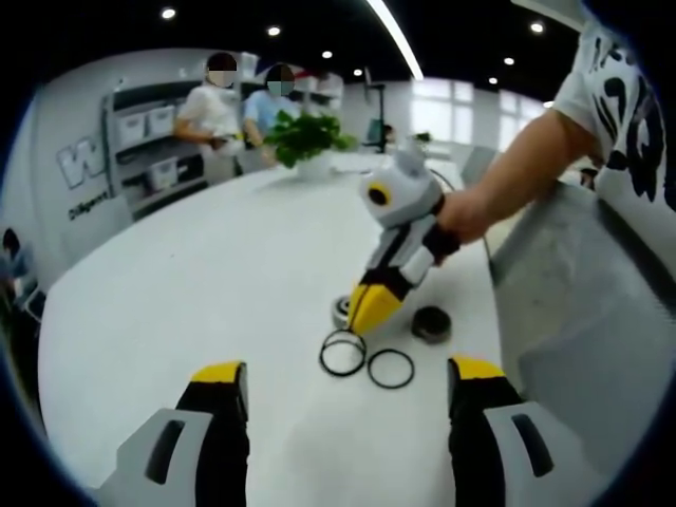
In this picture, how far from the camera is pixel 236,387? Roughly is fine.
8cm
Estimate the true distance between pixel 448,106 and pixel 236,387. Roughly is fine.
489cm
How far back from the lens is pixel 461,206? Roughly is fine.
22cm
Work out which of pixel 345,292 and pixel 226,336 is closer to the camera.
pixel 226,336
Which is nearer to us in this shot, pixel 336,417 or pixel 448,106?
pixel 336,417
